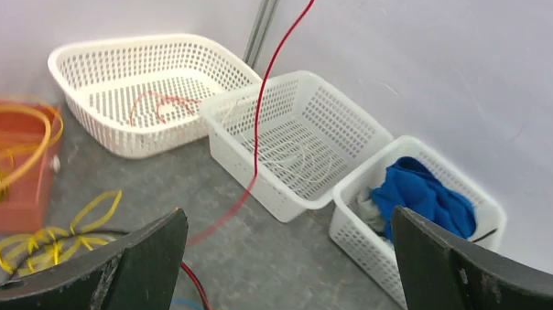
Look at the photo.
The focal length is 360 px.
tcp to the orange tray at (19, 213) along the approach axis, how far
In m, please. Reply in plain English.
Depth-wise, along the approach, the orange tray lies in front of the fingers by 0.147 m.
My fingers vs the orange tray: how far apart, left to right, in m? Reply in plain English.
The side offset from the fingertips to the orange tray works out to 0.316 m to the left.
